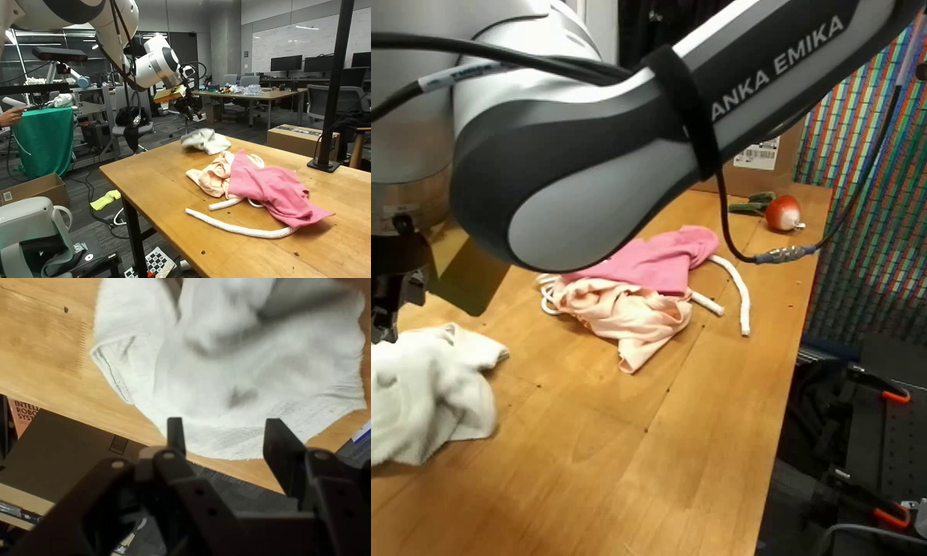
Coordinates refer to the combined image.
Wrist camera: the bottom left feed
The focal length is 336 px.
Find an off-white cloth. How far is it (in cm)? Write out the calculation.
Location: (209, 377)
Opposite edges: (92, 344), (364, 342)
Size in pixels = √((364 - 92)² + (344 - 342)²) = 272 px
True size ≈ 21.5 cm
Distance = focal length × true size / size in pixels = 336 × 21.5 / 272 = 26.6 cm
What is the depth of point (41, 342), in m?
0.337
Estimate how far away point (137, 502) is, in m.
0.116
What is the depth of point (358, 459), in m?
1.335
